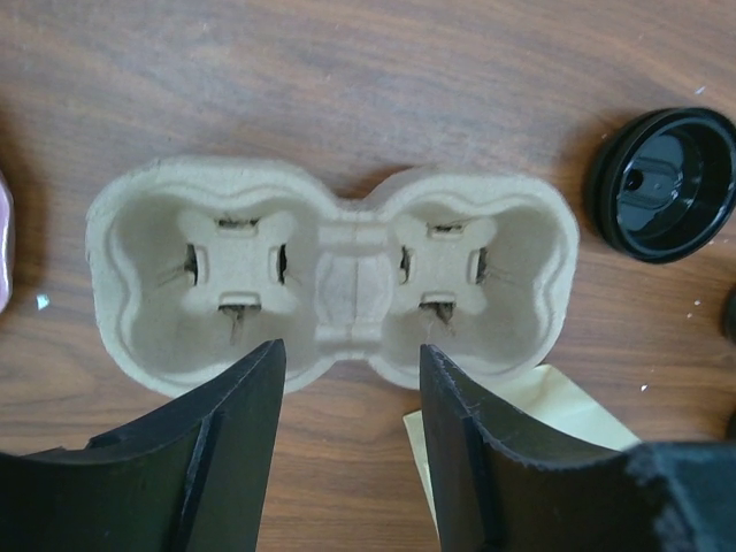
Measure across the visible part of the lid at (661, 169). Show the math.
True size: about 8.9 cm
Edges: (661, 110), (661, 262)
Size in the image = 262 - 110 = 152 px
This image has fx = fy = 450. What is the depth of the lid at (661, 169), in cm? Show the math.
Distance from the camera = focal length * true size / size in the image = 450 * 8.9 / 152 = 26.3 cm
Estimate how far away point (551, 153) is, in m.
0.273
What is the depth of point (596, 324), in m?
0.315
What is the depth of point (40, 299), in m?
0.247
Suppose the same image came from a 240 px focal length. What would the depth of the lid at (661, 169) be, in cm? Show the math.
Distance from the camera = focal length * true size / size in the image = 240 * 8.9 / 152 = 14.1 cm
